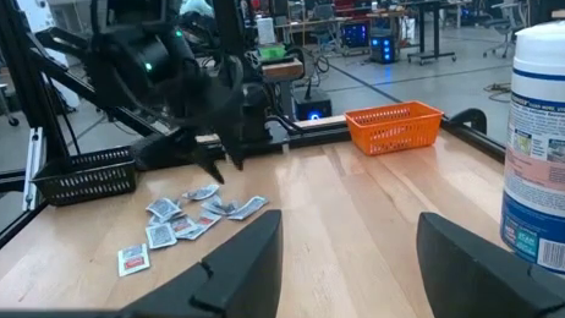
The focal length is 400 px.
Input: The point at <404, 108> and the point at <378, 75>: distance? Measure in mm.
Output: 3381 mm
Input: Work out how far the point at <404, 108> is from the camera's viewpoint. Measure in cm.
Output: 74.5 cm
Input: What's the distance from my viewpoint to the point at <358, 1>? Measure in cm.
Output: 441.9 cm
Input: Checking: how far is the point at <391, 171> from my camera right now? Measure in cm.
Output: 59.3 cm
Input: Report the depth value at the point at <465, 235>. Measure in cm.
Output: 8.5 cm
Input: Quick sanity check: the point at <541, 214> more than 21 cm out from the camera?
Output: yes
